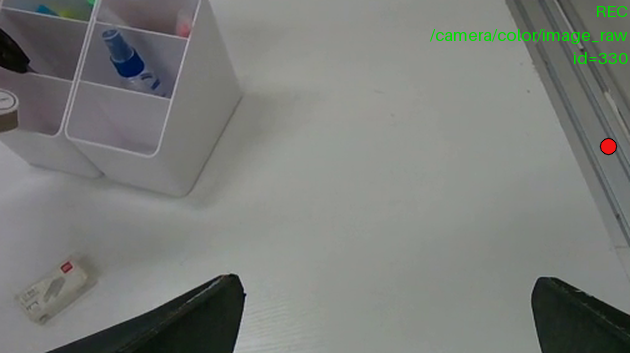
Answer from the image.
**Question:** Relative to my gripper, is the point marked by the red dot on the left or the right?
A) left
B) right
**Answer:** B

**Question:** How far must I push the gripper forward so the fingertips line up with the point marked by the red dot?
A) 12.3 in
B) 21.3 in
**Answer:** A

